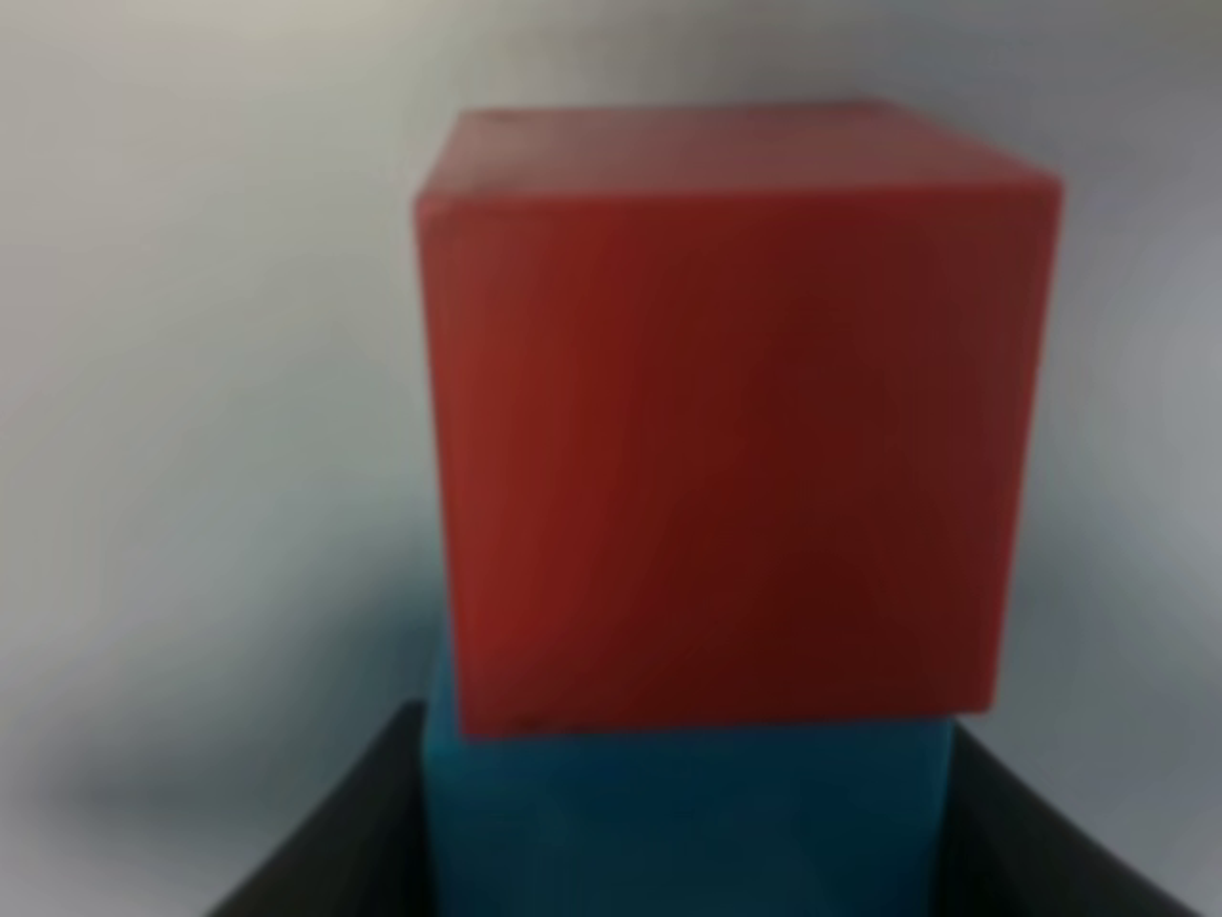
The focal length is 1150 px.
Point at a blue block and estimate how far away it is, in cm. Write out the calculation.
Position in the image: (688, 805)
Edges: (424, 776), (935, 853)
Size in pixels = √((935 - 424)² + (853 - 776)²) = 517 px
Real size ≈ 4.3 cm
Distance = focal length × real size / size in pixels = 1150 × 4.3 / 517 = 9.6 cm
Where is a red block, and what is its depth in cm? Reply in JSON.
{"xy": [726, 409], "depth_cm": 7.8}
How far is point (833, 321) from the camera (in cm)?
7.6
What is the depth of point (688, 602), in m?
0.08
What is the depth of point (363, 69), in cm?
10.9
